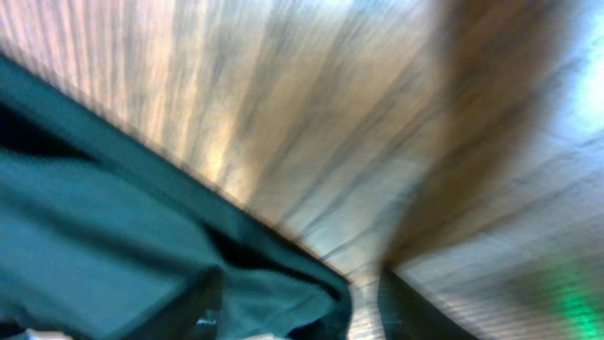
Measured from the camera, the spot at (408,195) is 7.0 centimetres away.
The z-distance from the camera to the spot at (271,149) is 7.3 centimetres.
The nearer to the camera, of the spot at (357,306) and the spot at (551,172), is the spot at (551,172).
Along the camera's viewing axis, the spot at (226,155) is 7.9 centimetres out.
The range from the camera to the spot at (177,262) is 13.6 centimetres.
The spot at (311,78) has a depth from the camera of 5.7 centimetres.
